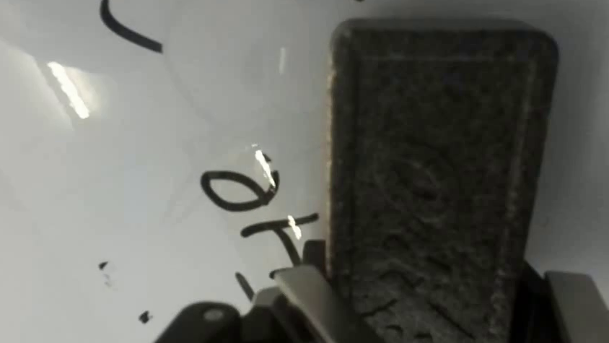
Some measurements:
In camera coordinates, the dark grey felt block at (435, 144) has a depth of 124 millimetres.
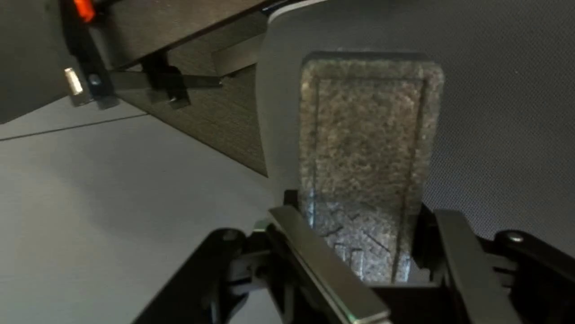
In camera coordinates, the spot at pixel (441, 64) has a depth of 213 millimetres.
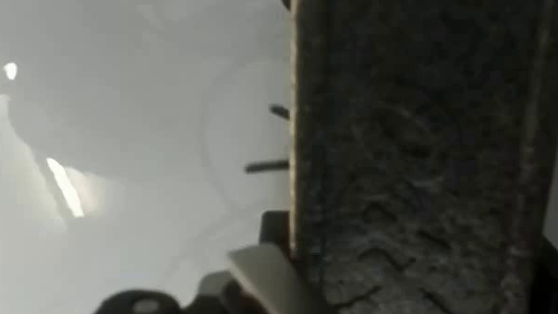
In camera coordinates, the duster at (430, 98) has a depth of 125 millimetres.
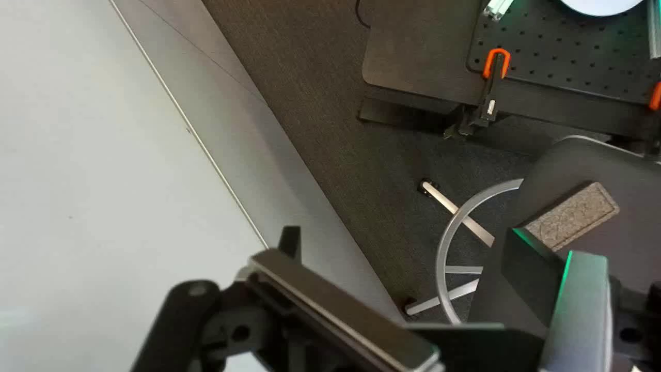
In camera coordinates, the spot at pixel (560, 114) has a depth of 542 millimetres.
